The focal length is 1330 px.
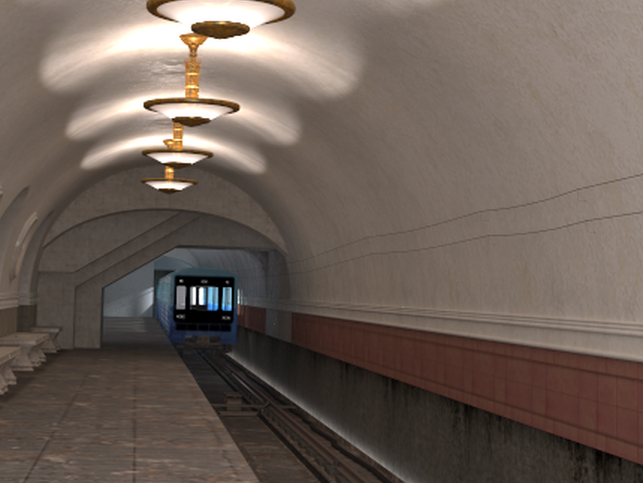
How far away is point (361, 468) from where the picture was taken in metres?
18.6

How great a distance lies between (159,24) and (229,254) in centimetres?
3089

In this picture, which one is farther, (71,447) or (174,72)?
(174,72)

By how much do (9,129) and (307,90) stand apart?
134 inches

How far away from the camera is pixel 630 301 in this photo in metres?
9.30

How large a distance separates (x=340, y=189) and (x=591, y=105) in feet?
33.0

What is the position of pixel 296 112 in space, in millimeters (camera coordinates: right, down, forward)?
(-316, -1631, 16809)

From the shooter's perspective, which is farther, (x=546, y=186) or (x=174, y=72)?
(x=174, y=72)

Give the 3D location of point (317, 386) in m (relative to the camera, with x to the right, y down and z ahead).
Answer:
(-0.09, 2.75, 25.38)

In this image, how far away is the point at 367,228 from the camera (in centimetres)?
1847

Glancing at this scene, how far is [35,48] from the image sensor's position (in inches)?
466

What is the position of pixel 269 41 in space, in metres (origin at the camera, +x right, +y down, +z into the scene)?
(-0.53, -2.05, 13.48)

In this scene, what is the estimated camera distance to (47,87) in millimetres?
13982

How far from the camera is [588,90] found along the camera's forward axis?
8879 millimetres

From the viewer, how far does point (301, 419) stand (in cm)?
2551

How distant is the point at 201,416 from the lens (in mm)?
14433

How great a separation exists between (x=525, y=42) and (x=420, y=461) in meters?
8.09

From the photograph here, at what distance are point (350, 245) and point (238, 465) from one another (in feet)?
33.0

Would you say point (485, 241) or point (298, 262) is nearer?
point (485, 241)

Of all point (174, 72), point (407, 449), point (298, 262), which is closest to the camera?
point (174, 72)

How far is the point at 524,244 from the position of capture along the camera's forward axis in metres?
11.6

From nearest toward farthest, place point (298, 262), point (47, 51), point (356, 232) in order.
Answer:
point (47, 51), point (356, 232), point (298, 262)

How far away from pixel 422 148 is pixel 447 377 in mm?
2641
